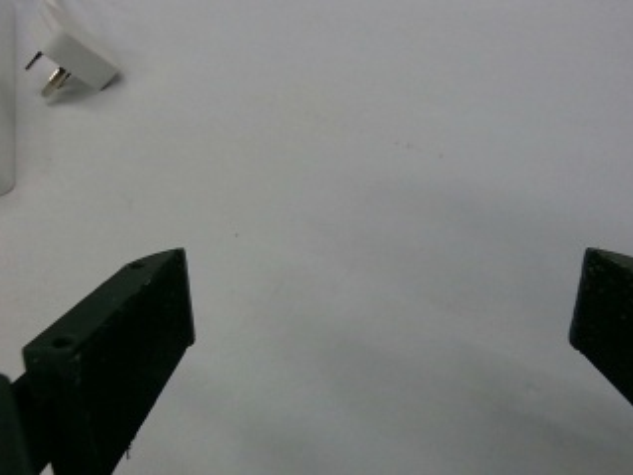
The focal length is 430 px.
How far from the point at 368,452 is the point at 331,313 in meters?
0.043

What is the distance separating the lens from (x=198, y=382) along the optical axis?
131 mm

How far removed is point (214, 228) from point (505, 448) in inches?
4.75

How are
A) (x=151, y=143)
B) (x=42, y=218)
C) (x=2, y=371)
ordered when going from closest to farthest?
(x=2, y=371) → (x=42, y=218) → (x=151, y=143)

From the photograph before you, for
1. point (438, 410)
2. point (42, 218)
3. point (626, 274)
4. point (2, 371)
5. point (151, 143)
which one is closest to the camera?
point (626, 274)

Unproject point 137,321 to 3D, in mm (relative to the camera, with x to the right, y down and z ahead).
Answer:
(-31, 15, 76)

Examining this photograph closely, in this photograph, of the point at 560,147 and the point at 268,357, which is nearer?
the point at 268,357

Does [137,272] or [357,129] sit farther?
[357,129]

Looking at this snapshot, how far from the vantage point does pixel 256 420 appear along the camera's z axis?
0.122 meters

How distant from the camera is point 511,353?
12.3cm

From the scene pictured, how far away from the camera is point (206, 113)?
21.2 centimetres

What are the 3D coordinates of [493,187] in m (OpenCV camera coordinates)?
(0.069, -0.020, 0.162)

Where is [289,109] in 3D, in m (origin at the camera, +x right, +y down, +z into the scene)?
(-0.012, -0.061, 0.206)

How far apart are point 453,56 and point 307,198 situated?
0.119 metres

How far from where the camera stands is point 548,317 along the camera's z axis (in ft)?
0.421

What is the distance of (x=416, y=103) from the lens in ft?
0.650

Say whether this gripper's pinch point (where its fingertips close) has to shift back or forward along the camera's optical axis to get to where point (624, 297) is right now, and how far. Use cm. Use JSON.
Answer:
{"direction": "back", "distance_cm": 3.3}

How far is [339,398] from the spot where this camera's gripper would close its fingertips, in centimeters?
4.0

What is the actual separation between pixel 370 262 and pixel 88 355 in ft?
0.331

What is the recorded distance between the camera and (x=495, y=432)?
111 millimetres

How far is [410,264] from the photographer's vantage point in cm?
14.6

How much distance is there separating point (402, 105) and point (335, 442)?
0.148 meters

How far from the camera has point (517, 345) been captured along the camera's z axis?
12.5 cm

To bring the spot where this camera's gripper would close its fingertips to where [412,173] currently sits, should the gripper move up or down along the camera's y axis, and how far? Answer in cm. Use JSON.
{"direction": "up", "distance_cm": 3.5}

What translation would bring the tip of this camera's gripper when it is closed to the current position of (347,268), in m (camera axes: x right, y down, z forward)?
(-0.005, 0.002, 0.037)

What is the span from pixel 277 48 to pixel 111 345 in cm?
21.3

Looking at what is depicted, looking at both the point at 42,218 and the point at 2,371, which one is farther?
the point at 42,218
